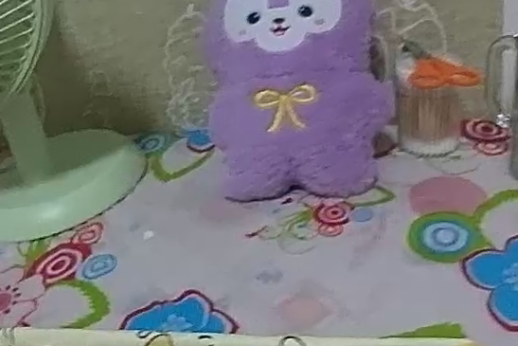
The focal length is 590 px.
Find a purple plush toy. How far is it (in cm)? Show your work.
Position in the image: (295, 114)
Edges: (213, 68), (368, 59)
Span in pixels = sqrt((368 - 213)**2 + (68 - 59)**2) = 155 px
Actual span ~ 11.9 cm
Distance from the camera = focal length * actual span / span in pixels = 590 * 11.9 / 155 = 45.3 cm
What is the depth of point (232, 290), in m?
0.369
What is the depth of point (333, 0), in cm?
41.7
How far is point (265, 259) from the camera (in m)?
0.390
